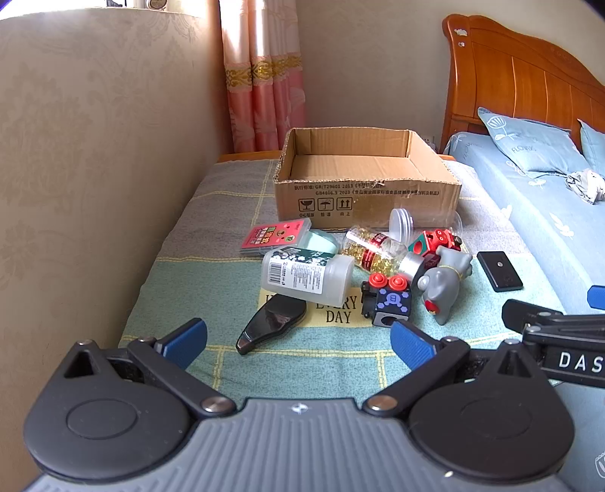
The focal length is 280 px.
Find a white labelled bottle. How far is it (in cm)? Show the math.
Pixel: (309, 275)
Opposite edges: (262, 266), (349, 282)
Size in the image = √((349 − 262)² + (282 − 266)²) = 88 px
Physical size ≈ 8.5 cm
Depth = focal length × physical size / size in the image = 280 × 8.5 / 88 = 27.0 cm
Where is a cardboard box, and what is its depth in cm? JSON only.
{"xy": [370, 185], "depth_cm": 33.2}
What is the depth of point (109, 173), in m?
0.283
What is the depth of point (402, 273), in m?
0.280
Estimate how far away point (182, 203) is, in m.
0.496
